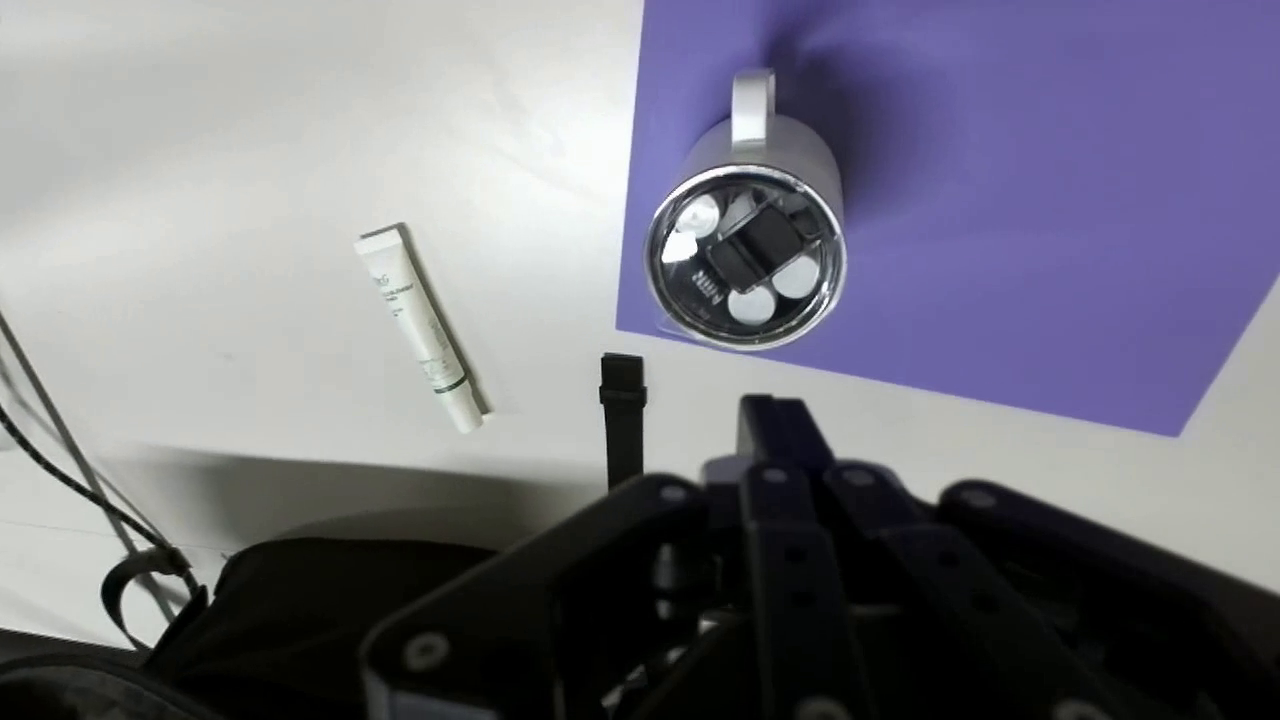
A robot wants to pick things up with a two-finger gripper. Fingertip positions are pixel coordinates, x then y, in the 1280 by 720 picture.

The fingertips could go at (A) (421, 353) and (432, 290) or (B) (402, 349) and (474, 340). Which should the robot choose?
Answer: B

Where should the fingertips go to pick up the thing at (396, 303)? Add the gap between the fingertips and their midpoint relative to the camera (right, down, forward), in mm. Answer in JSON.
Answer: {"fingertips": [[395, 339], [472, 331]], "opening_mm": 58, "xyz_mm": [-139, -19, 483]}

